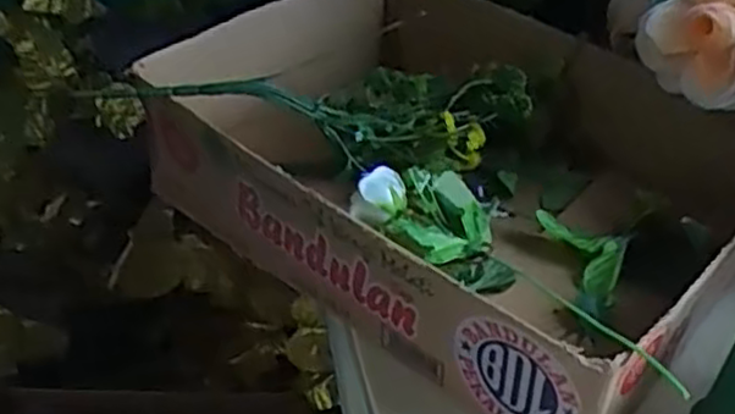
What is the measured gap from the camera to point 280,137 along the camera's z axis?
0.625 m

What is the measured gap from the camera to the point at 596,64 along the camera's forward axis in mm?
576

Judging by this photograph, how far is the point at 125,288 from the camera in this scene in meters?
1.061

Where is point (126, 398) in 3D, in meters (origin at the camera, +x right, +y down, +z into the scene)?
(-0.303, 0.245, 1.089)

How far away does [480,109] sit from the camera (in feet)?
1.826

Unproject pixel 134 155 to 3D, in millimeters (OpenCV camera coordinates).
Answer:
(-314, -68, 1195)

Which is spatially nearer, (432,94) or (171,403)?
(432,94)

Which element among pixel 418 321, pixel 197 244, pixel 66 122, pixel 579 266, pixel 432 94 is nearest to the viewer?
pixel 418 321

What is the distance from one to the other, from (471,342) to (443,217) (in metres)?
0.105

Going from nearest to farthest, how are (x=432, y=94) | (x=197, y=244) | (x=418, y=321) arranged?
(x=418, y=321) < (x=432, y=94) < (x=197, y=244)

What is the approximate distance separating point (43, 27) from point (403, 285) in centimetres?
112.3

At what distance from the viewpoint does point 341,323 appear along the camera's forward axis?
494mm

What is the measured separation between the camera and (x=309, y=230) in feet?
1.561

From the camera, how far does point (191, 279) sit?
106.2cm

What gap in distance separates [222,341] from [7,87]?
0.657 meters

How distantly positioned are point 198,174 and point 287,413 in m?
0.598

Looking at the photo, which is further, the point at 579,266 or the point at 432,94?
the point at 432,94

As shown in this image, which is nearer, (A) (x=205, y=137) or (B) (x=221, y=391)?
(A) (x=205, y=137)

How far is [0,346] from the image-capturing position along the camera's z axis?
45.03 inches

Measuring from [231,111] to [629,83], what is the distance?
27.9 cm

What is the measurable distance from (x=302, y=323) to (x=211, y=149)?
574 mm

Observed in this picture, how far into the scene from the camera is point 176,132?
20.75 inches

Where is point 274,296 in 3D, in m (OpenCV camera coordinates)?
(-0.114, 0.112, 1.055)
